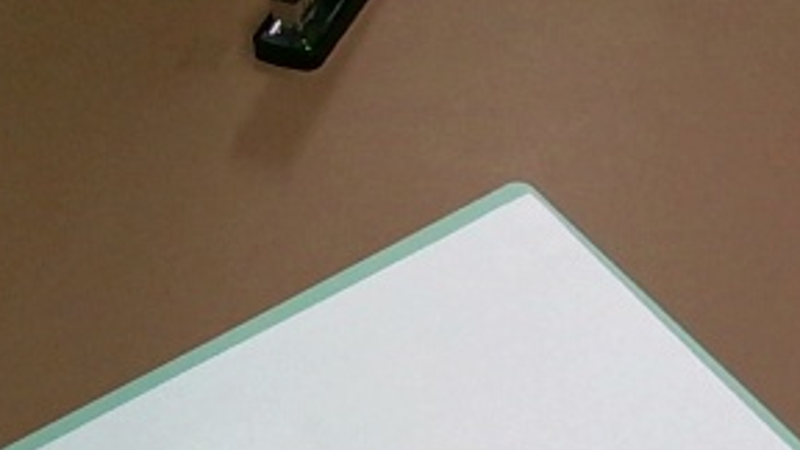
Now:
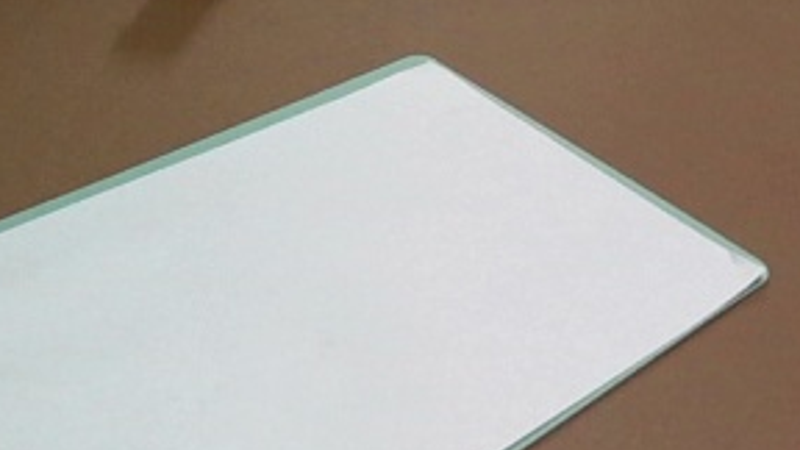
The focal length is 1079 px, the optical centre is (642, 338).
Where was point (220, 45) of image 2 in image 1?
[332, 158]
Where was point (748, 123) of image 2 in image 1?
out of view
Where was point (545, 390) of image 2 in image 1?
out of view
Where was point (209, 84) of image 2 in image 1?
[323, 210]
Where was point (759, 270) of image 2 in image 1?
out of view
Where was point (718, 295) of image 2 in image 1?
out of view
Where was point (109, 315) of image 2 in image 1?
out of view
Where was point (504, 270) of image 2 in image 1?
out of view
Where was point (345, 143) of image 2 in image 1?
[450, 295]
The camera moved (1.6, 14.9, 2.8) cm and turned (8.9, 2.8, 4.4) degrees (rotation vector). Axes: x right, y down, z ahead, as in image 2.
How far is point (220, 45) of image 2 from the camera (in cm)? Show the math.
In image 1: (332, 158)
Lens distortion: small
Without the rotation = (332, 158) rotated by (-8.9, -2.8, -4.4) degrees = (272, 352)
Parallax in y = 352 - 45 = 307 px
Pixels from centre = 352 - 338 = 14 px
Depth = (focal length · move down - pixels from centre · move ahead) / parallax = (1079 · 14.9 - 14 · 2.8) / 307 = (16077.1 - 39.2) / 307 = 16037.9 / 307 = 52.2 cm
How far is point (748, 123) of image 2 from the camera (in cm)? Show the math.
In image 1: out of view, so can't triangulate
Depth ≈ 49.4 cm
